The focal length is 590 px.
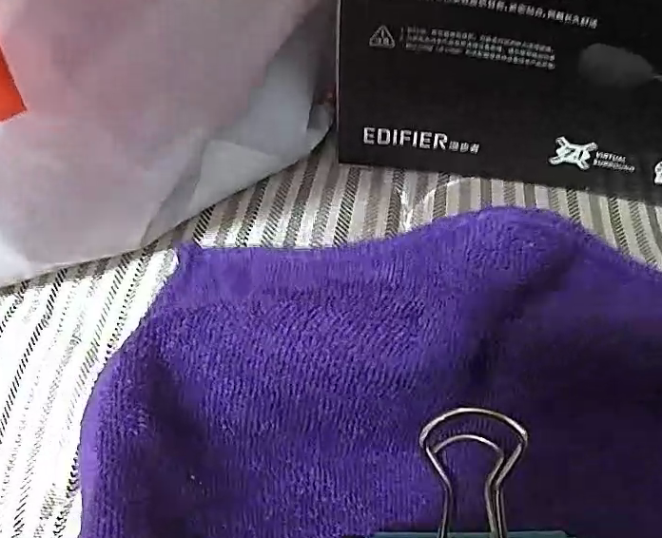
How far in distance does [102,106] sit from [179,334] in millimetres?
59

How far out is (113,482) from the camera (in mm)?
104

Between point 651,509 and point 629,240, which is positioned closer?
point 651,509

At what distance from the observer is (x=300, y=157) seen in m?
0.20

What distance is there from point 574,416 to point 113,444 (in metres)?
0.10

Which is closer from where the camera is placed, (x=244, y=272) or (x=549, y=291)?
(x=549, y=291)

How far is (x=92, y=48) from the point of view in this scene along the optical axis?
0.12 meters

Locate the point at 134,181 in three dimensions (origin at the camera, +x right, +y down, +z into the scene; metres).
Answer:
(-0.057, -0.027, 0.161)

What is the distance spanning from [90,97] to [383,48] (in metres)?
0.09

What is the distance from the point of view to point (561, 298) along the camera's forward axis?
12.2 cm

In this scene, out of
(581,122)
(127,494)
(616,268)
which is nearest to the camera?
(127,494)

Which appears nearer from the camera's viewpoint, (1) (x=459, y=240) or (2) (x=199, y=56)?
(1) (x=459, y=240)

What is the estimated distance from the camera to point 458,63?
170mm

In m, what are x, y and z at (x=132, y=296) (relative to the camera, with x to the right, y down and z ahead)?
(-0.064, 0.006, 0.180)

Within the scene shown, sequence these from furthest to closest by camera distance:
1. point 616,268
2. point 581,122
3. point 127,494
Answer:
1. point 581,122
2. point 616,268
3. point 127,494

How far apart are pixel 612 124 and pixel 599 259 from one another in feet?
0.23

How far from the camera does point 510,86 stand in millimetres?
173

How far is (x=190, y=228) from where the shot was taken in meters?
0.20

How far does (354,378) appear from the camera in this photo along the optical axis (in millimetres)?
117

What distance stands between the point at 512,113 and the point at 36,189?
0.14 meters

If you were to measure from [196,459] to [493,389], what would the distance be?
6.6 centimetres

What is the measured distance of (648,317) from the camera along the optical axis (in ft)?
0.39

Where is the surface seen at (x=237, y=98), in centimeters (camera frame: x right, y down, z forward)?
(-3.0, -5.2, 17.1)
